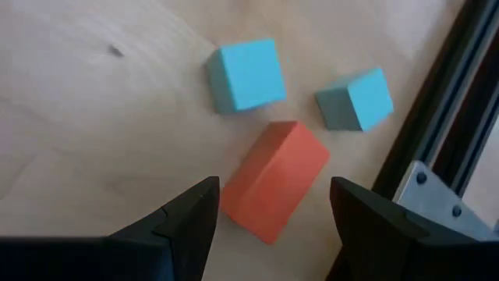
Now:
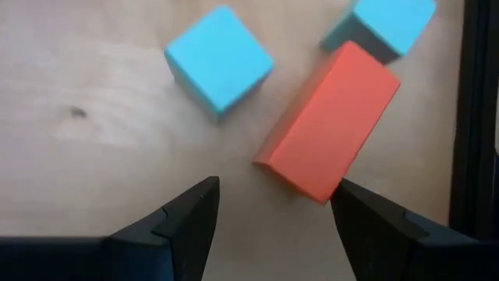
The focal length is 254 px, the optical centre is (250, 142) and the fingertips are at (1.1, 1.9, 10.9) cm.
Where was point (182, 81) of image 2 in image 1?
[214, 72]
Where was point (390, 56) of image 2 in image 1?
[355, 127]
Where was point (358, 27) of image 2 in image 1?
[345, 98]
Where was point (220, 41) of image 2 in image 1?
[259, 63]
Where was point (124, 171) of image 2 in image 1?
[131, 116]
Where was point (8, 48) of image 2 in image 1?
out of view
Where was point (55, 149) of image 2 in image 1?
[82, 72]
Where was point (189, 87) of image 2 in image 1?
[217, 79]
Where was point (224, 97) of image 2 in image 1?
[245, 102]
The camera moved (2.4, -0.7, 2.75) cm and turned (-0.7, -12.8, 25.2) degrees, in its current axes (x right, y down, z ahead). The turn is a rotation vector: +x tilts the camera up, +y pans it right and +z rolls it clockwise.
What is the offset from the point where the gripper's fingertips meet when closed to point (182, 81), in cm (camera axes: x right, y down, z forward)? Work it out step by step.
In image 1: (214, 72)
Lens distortion: small
Without the rotation = (214, 72) rotated by (0.7, 12.8, -25.2) degrees = (243, 80)
Shift in x = 243 - 182 = 61 px
Pixels from centre = 243 - 250 = -7 px
Depth = (focal length * move right - pixels from centre * move ahead) / shift = (254 * 2.4 - (-7) * 2.75) / 61 = (609.6 - (-19.25)) / 61 = 628.85 / 61 = 10.3 cm
Right of the camera = (x - centre x) * depth / focal length = (182 - 250) * 10.3 / 254 = -2.8 cm
Down from the camera = (y - centre y) * depth / focal length = (81 - 142) * 10.3 / 254 = -2.5 cm
Offset = (right, down, depth) - fingertips = (-2.8, -2.5, 10.3) - (1.1, 1.9, 10.9) = (-3.9, -4.4, -0.6) cm
Would closing now pinch that exact spot? no
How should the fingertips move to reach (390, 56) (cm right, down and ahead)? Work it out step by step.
In image 1: (355, 127)
Lens distortion: small
Without the rotation = (355, 127) rotated by (0.7, 12.8, -25.2) degrees = (408, 60)
Shift in x = 408 - 390 = 18 px
Pixels from centre = 408 - 250 = 158 px
Depth = (focal length * move right - pixels from centre * move ahead) / shift = (254 * 2.4 - 158 * 2.75) / 18 = (609.6 - 434.5) / 18 = 175.1 / 18 = 9.7 cm
Right of the camera = (x - centre x) * depth / focal length = (390 - 250) * 9.7 / 254 = 5.3 cm
Down from the camera = (y - centre y) * depth / focal length = (56 - 142) * 9.7 / 254 = -3.3 cm
Offset = (right, down, depth) - fingertips = (5.3, -3.3, 9.7) - (1.1, 1.9, 10.9) = (4.2, -5.2, -1.2) cm
Would closing now pinch that exact spot? no
